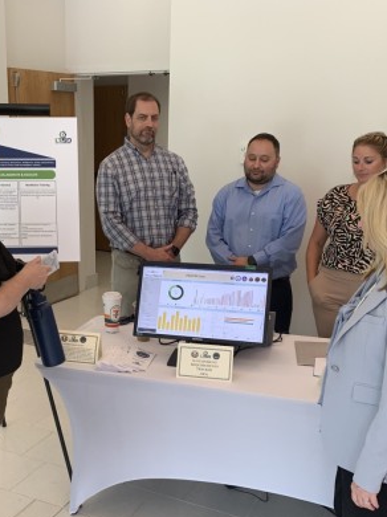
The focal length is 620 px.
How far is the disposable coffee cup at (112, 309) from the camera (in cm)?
242.9
